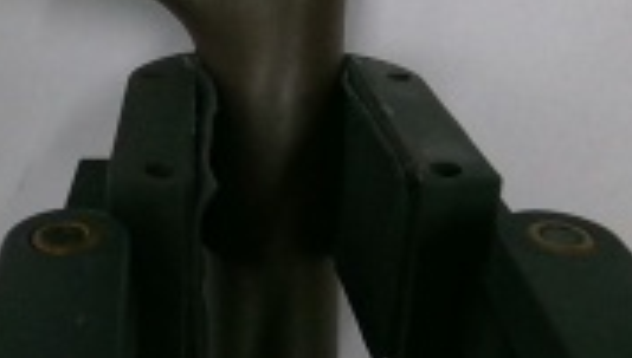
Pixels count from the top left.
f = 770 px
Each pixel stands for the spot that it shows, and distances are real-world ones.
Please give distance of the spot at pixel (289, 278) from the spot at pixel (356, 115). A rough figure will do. Close to 2 centimeters.
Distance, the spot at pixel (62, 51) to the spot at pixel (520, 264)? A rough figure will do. approx 7 centimeters
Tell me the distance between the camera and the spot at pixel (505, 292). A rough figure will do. Depth: 7 centimeters.
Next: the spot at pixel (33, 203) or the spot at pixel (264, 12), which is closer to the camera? The spot at pixel (264, 12) is closer to the camera.
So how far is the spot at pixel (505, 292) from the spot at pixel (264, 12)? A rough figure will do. About 4 centimeters apart.
